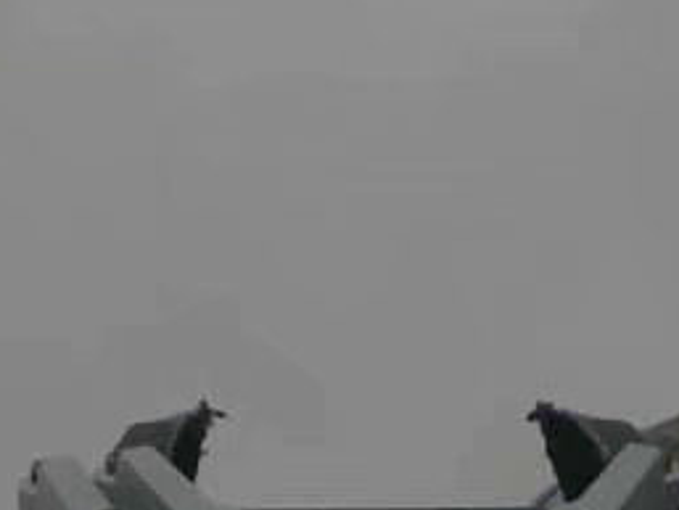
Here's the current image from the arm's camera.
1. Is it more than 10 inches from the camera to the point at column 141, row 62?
Yes.
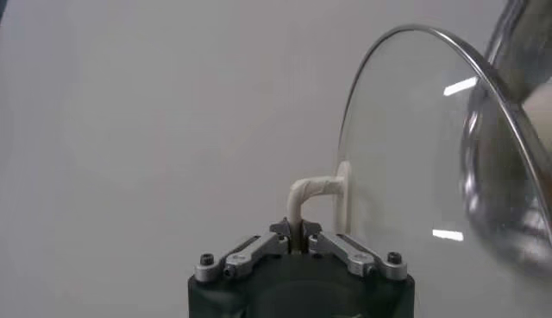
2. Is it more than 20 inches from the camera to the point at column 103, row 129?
Yes.
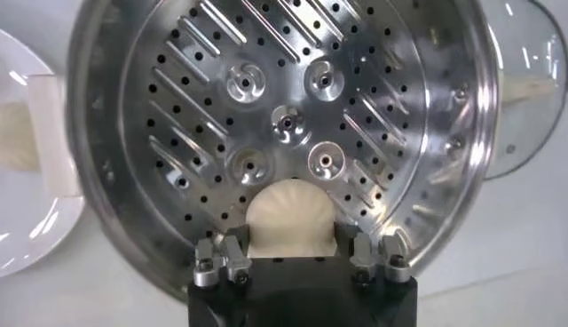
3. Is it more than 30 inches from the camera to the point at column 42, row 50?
No.
